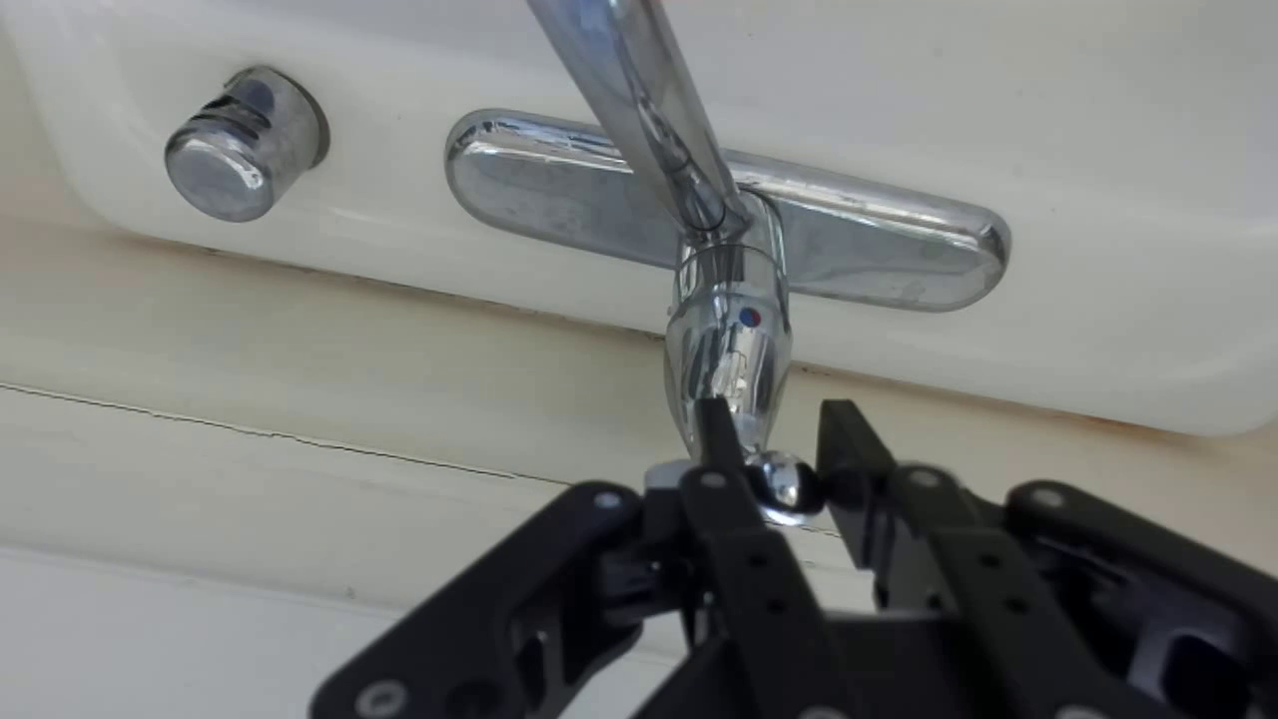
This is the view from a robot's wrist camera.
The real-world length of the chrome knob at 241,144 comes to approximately 6.8 cm.
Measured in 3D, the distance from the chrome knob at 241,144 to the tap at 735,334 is 20.4 cm.
